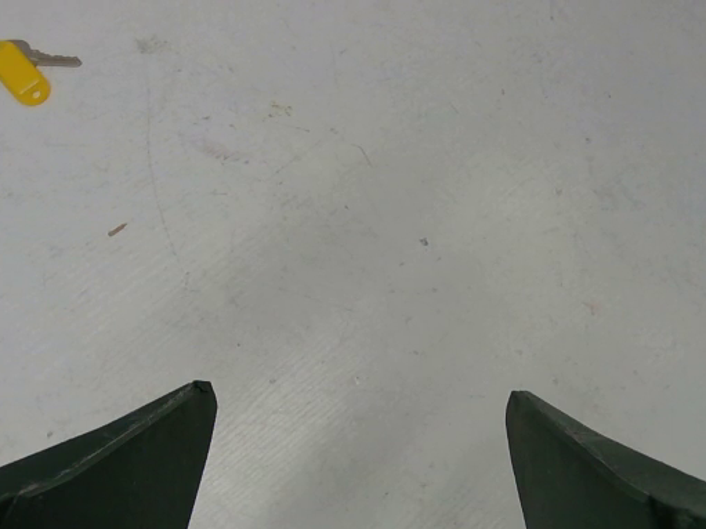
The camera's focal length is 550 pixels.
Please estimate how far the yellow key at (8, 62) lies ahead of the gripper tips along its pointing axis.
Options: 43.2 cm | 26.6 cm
26.6 cm
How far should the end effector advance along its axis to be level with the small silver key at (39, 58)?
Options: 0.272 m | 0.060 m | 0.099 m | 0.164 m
0.272 m
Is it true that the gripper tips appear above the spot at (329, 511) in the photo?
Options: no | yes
yes
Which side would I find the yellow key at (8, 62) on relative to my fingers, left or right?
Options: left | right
left
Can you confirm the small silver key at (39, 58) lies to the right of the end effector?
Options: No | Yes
No
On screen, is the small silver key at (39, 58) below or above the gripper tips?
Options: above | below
above
